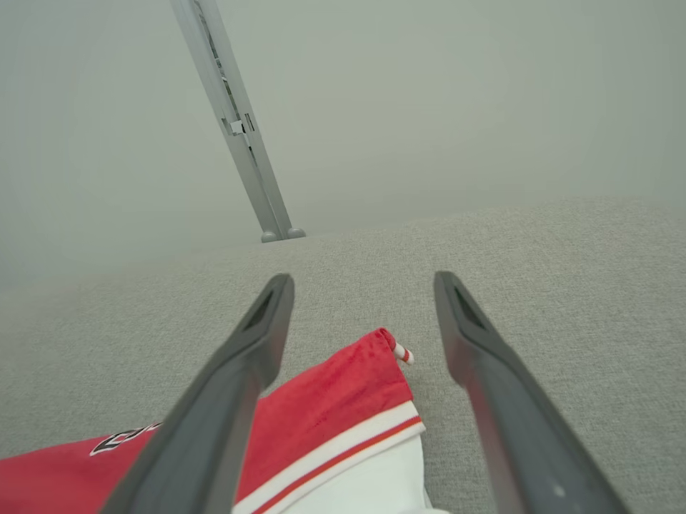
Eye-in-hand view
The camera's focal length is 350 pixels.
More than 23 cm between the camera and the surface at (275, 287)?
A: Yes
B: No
B: No

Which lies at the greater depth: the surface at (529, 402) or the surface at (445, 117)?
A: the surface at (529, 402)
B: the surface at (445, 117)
B: the surface at (445, 117)

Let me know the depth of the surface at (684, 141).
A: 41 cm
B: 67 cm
B: 67 cm

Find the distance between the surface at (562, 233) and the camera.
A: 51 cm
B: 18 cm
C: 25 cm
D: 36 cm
D: 36 cm

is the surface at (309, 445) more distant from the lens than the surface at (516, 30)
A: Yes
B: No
B: No

